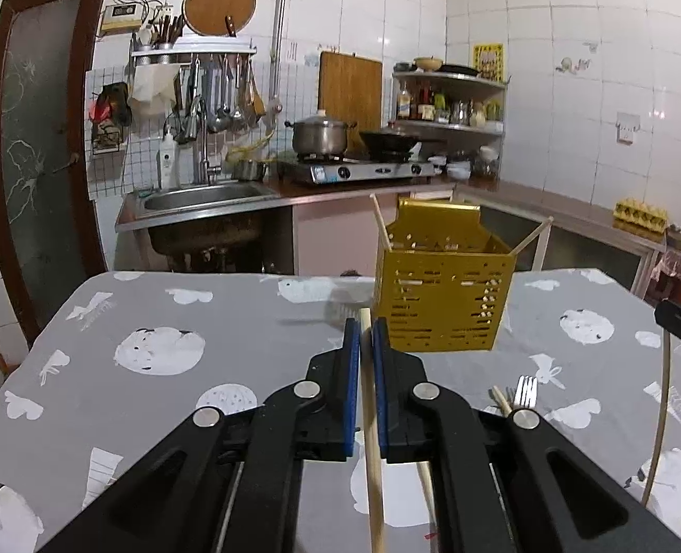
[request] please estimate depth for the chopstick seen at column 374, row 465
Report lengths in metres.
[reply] 0.099 metres.
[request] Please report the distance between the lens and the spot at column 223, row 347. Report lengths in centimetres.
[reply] 36.1 centimetres.
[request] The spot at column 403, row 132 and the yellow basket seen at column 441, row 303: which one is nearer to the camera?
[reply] The yellow basket seen at column 441, row 303.
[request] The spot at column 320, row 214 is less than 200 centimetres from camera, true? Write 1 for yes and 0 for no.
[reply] 1
